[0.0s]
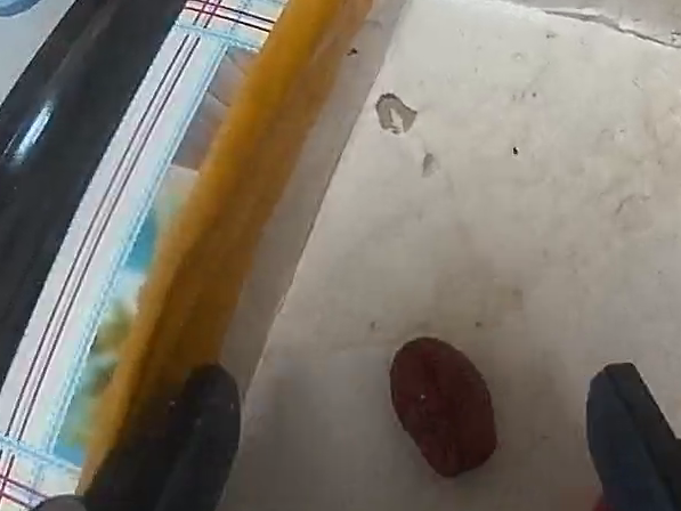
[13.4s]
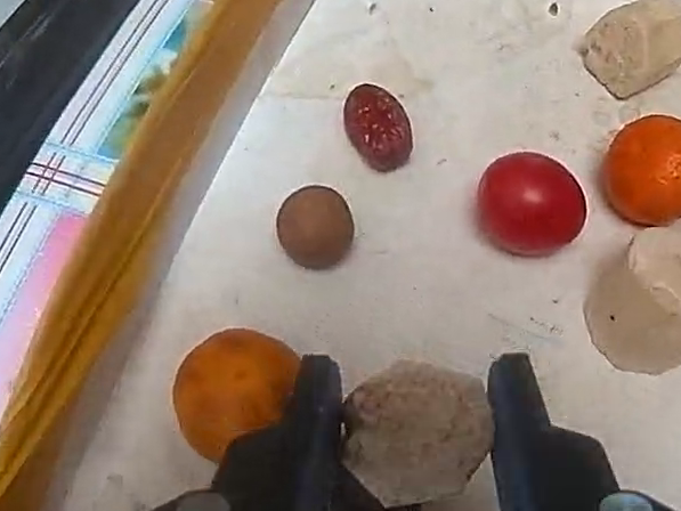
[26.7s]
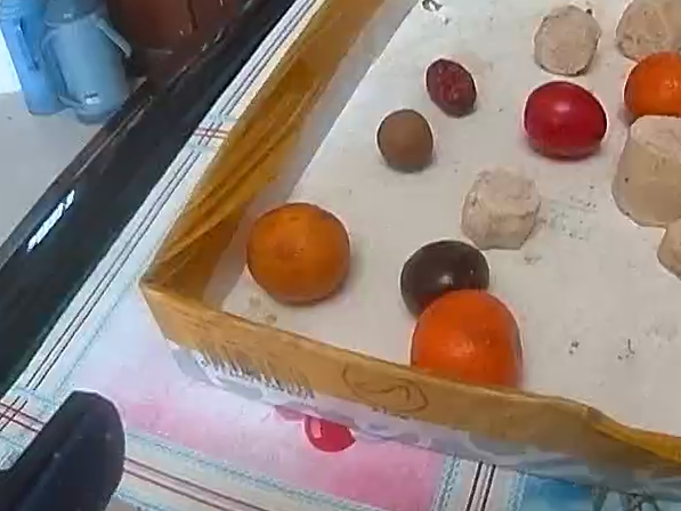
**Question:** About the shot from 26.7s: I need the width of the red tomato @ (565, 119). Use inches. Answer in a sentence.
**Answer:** The red tomato @ (565, 119) measures 1.3 in across.

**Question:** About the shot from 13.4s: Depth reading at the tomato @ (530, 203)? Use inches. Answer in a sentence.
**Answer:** The camera depth at the tomato @ (530, 203) is 7.7 in.

